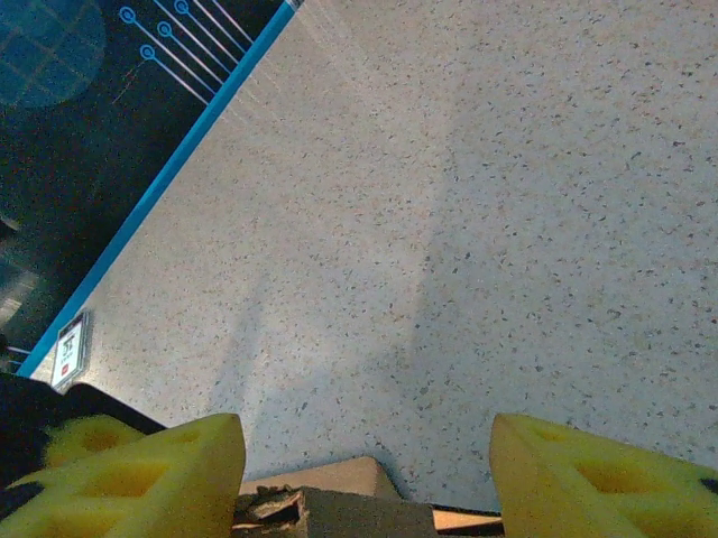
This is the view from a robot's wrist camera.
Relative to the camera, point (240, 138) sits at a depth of 50 cm.
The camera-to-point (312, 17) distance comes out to 53 cm.
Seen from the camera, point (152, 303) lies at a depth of 45 cm.
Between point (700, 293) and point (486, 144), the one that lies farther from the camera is point (486, 144).
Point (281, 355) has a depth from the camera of 32 cm.
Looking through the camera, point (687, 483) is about 6 cm away.
